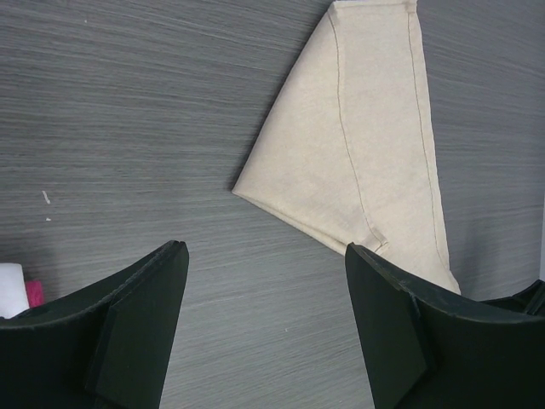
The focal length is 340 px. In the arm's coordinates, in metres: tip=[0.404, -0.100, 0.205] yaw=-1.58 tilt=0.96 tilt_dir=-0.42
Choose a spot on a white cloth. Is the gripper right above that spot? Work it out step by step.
White cloth: pixel (341, 162)
Where the gripper would land: (170, 221)
Error right in the picture ~ 0.202 m
Error up in the picture ~ 0.064 m
Picture right, in the arm's axes = (cos(yaw), sin(yaw)) = (cos(-1.58), sin(-1.58)) = (-0.009, -1.000)
Picture up, in the arm's axes = (-sin(yaw), cos(yaw)) = (1.000, -0.009)
Move = error right * picture right + error up * picture up = 0.202 * (-0.009, -1.000) + 0.064 * (1.000, -0.009) = (0.062, -0.203) m
Target = tip + move = (0.404, -0.100) + (0.062, -0.203) = (0.466, -0.303) m
Distance to move = sqrt(0.062**2 + (-0.203)**2) = 0.212 m
Lined up (within 0.02 m)? 0.212 >= 0.02, so no
